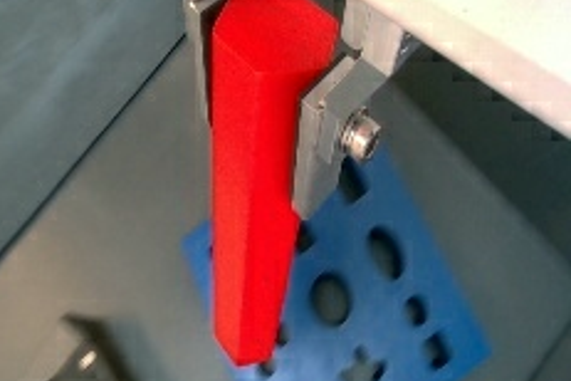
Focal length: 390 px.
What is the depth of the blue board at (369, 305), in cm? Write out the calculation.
True size: about 22.4 cm
Edges: (236, 377), (446, 265)
Size in pixels = sqrt((446 - 236)^2 + (377 - 265)^2) = 238 px
Depth = focal length * true size / size in pixels = 390 * 22.4 / 238 = 36.7 cm
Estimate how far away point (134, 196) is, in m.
0.50
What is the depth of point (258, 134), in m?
0.13
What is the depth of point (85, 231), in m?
0.51
